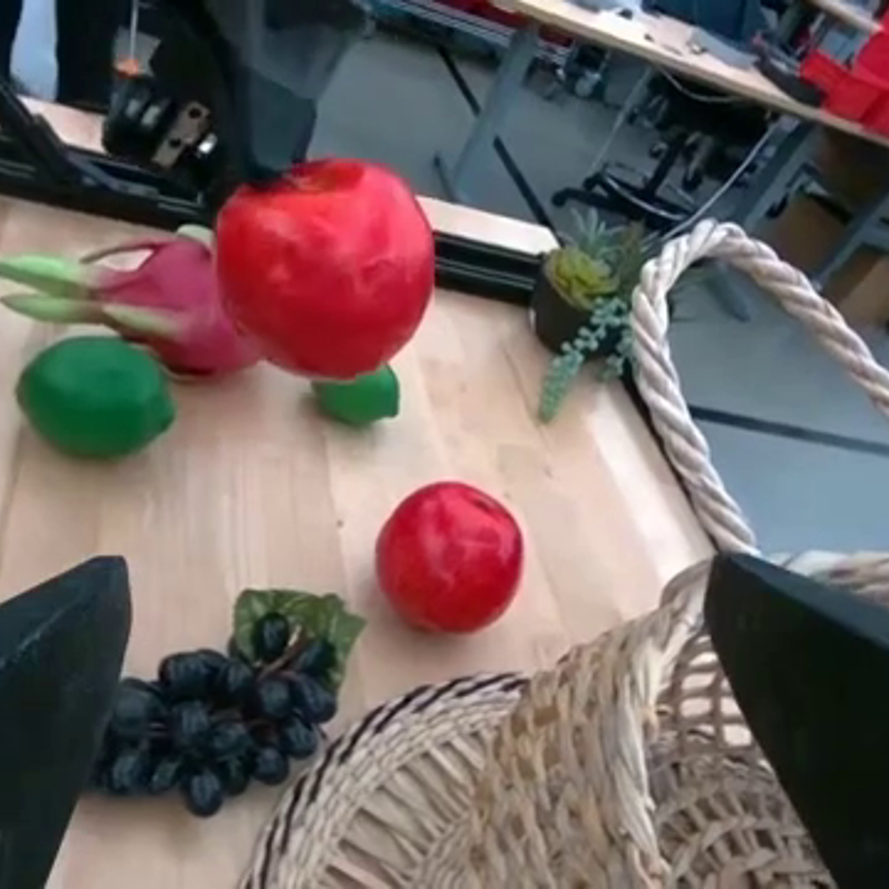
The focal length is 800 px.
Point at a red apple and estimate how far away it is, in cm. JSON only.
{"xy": [448, 551], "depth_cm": 41.3}
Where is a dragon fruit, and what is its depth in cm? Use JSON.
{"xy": [151, 300], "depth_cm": 48.3}
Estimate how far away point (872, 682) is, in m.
0.077
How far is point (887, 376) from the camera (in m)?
0.264
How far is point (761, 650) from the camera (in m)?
0.094
